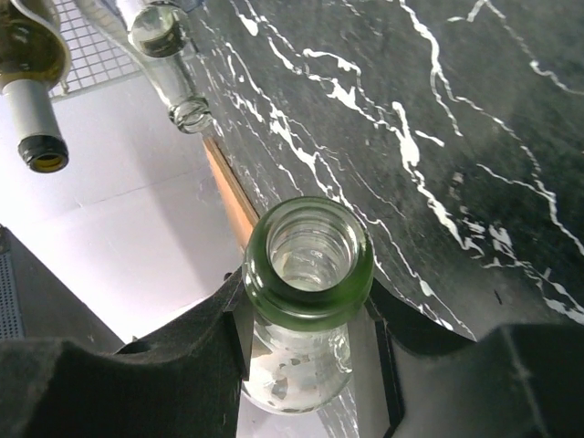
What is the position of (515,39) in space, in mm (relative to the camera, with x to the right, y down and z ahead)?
(43, -35, 75)

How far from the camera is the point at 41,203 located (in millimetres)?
654

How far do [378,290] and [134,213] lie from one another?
0.713 metres

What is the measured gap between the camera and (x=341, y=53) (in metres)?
0.139

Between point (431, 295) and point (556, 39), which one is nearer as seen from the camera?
point (556, 39)

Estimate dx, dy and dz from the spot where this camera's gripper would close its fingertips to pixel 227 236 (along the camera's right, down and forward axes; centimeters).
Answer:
(-14.9, 2.0, 75.2)

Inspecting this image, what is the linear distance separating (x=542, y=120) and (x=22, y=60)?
361 millimetres

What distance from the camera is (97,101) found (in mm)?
581

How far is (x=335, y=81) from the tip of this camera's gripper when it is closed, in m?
0.074

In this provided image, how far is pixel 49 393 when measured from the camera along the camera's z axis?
0.033 meters

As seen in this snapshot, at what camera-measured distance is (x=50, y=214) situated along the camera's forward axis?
0.677 m

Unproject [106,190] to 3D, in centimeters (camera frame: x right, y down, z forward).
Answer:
(-31.7, -4.9, 68.9)

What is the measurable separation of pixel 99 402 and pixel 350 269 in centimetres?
8.6

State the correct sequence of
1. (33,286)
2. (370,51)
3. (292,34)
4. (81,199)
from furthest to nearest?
(81,199) > (33,286) > (292,34) > (370,51)

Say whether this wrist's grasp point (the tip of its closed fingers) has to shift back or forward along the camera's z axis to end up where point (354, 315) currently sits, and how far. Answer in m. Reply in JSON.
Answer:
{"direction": "back", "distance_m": 0.032}

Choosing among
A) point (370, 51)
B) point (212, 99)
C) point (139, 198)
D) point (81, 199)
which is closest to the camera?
point (370, 51)

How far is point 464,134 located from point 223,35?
229 millimetres

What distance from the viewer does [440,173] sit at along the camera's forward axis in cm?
11.3

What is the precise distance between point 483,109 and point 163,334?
0.087m

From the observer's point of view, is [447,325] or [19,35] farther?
[19,35]

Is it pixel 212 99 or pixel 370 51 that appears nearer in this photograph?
pixel 370 51

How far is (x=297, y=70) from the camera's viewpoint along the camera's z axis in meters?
0.182

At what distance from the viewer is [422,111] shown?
11.0 cm

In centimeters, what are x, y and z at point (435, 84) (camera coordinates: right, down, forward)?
(3.7, -3.5, 10.0)

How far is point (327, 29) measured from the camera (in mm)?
141

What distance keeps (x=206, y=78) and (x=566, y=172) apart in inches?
15.37

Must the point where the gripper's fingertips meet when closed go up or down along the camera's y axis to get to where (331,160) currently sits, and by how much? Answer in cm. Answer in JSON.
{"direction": "up", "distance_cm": 4.8}
